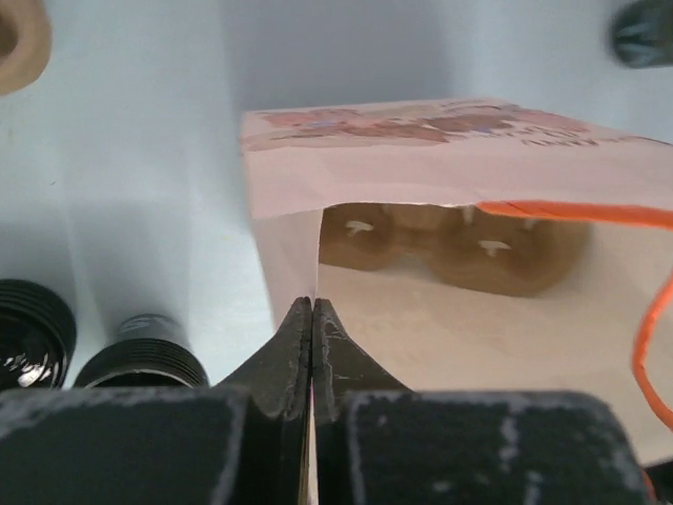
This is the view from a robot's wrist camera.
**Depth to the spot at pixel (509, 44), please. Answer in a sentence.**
Its depth is about 43.9 centimeters.

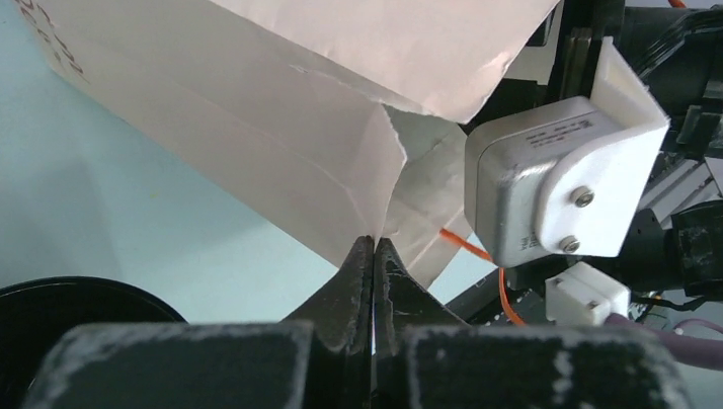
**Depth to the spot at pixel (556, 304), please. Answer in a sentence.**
Its depth is about 13.3 centimeters.

